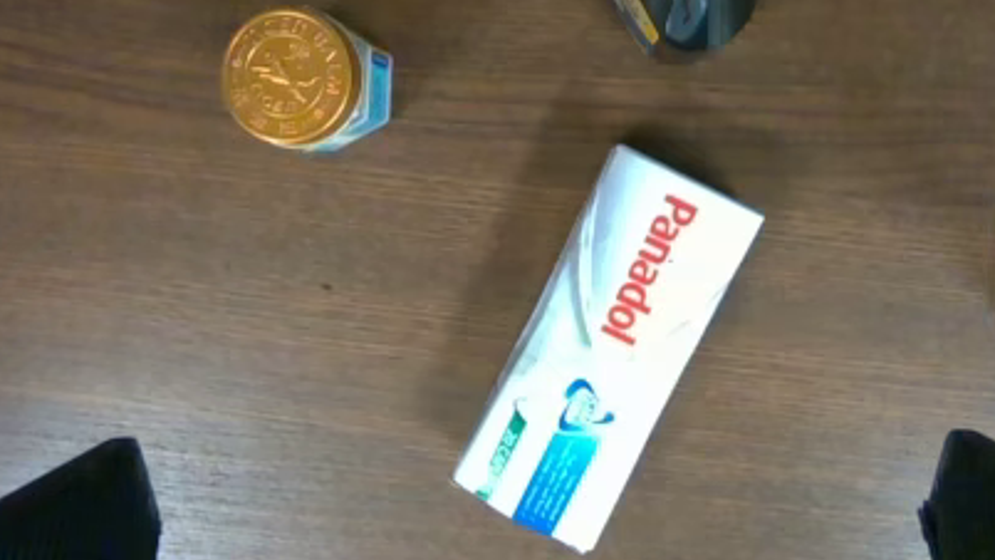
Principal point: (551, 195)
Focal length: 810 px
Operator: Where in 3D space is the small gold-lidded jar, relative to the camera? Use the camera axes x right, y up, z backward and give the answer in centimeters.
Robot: (-6.8, 3.3, -22.7)
